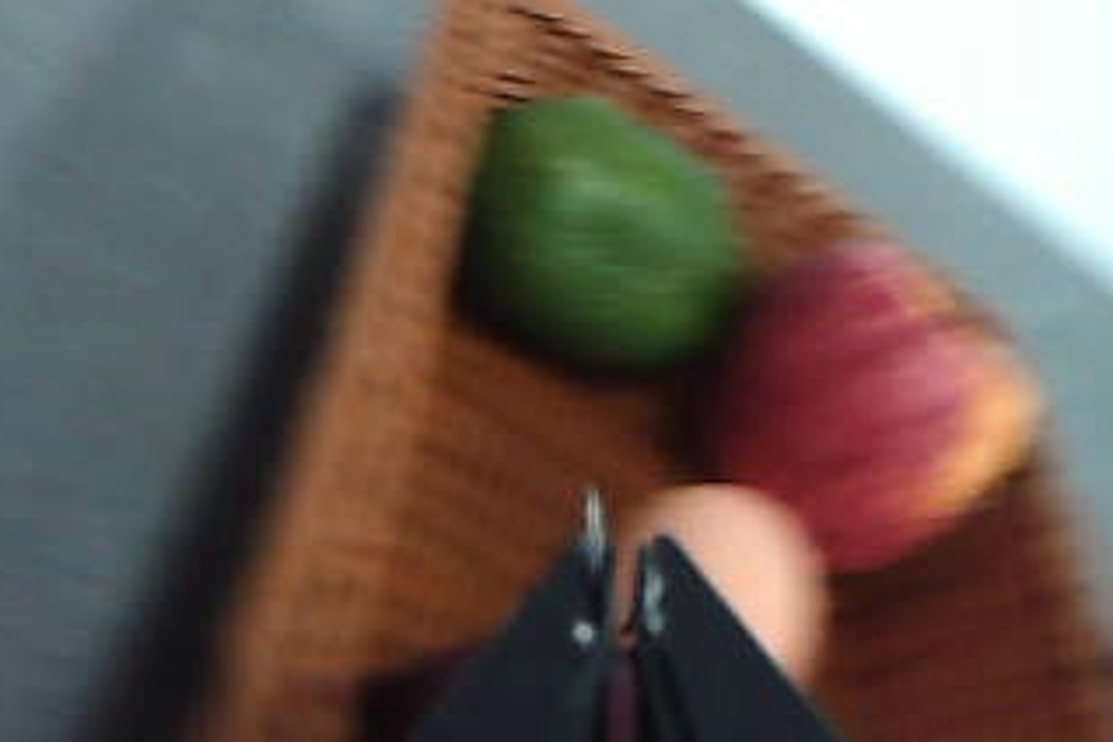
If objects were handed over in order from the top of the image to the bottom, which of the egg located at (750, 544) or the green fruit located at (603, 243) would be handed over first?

the green fruit

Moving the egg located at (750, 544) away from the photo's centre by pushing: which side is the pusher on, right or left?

left

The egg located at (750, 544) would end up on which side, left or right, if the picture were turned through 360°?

right

